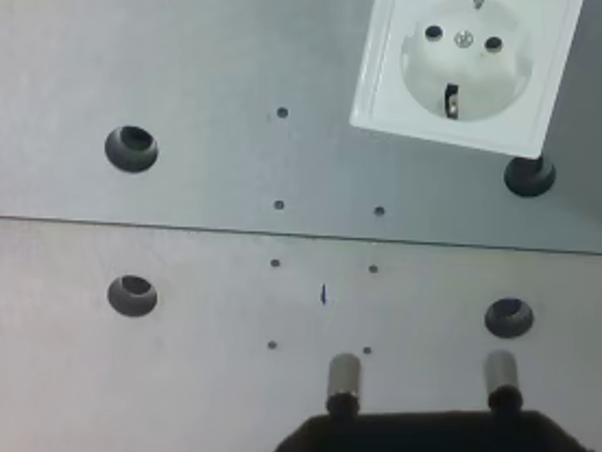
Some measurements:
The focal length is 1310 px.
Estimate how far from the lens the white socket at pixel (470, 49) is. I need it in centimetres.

40.4 centimeters

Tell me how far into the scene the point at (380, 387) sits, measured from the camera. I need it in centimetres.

50.4 centimeters

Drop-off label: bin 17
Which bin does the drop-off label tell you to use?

Bin 17

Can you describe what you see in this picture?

A white power socket sits on a grey surface with several holes in it, and a black plug with two metal pins is at the bottom of the view.

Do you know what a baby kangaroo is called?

A joey

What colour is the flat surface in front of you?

Grey

